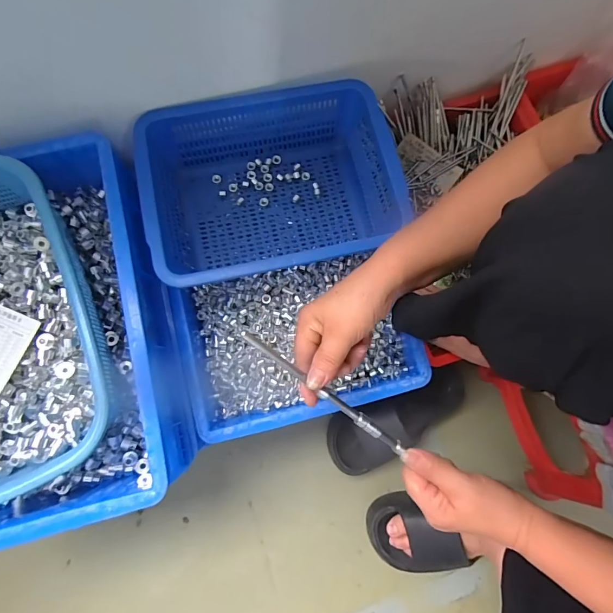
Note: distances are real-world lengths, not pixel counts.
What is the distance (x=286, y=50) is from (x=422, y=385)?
0.47 meters

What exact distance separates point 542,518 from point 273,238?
0.43 meters

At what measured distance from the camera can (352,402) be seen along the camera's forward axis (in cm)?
48.8

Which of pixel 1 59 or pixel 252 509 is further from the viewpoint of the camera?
pixel 252 509

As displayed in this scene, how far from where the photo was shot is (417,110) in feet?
1.90

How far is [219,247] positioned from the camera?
1.739 ft

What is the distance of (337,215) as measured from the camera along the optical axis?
0.55 m

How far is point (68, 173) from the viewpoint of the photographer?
47.1 cm

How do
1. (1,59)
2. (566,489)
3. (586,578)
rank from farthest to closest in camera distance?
(566,489)
(1,59)
(586,578)

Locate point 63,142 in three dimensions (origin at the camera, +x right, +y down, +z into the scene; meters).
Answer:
(-0.276, -0.187, 0.426)

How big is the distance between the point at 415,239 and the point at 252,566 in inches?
23.93

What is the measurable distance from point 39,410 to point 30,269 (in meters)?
0.16

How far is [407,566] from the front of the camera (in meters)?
0.61

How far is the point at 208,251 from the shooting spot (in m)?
0.52

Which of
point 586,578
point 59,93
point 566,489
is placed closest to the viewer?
point 586,578

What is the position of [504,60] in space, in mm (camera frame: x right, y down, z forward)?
(314, -392, 598)

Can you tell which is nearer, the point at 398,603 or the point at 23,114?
the point at 23,114

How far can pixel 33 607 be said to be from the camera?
62.0 centimetres

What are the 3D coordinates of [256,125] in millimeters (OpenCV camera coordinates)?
(-68, -248, 514)

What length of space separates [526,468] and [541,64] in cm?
68.6

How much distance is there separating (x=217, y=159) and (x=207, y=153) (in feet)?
0.05

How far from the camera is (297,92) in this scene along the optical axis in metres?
0.48
